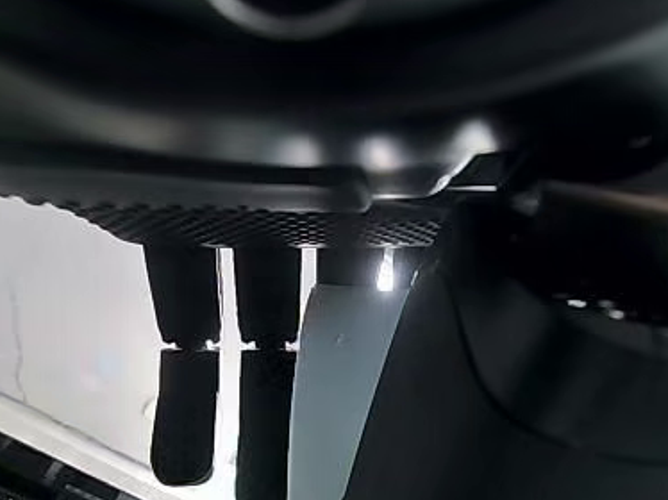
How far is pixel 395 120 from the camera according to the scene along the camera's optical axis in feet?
0.209

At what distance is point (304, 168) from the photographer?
2.71 inches

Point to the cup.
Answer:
(352, 415)

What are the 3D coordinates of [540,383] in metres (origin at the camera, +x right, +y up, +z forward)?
(0.025, -0.016, 0.066)

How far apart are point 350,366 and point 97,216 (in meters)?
0.052

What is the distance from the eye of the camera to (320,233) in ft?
0.328

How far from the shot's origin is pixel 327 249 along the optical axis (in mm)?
109

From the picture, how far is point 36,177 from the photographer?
8.0 cm

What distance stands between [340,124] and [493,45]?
18 millimetres

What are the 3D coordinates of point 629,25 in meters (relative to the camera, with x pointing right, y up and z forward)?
(0.031, 0.023, 0.060)

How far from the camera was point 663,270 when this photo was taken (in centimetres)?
7.2

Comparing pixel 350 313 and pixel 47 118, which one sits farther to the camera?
pixel 350 313

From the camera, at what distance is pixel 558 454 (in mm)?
67

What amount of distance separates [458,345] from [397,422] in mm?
18

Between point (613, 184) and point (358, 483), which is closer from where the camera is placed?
point (613, 184)

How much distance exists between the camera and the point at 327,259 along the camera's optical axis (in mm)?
114

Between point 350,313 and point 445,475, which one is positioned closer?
point 445,475
